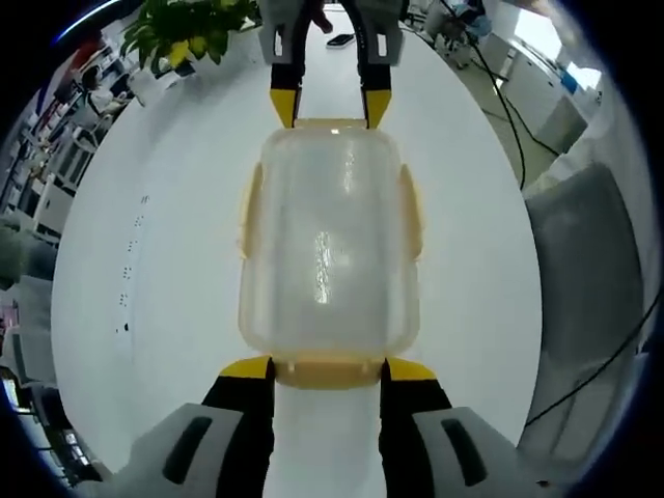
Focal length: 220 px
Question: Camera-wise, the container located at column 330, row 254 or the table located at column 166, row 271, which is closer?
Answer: The container

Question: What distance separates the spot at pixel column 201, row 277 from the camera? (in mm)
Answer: Approx. 219 mm

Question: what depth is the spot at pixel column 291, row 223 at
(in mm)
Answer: Approx. 180 mm

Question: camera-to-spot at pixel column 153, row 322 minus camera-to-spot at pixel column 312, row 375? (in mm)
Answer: Approx. 104 mm

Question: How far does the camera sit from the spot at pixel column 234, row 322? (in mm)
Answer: Approx. 204 mm

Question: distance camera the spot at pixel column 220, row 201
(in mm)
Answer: Approx. 244 mm

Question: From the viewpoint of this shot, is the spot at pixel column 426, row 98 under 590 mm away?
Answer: Yes

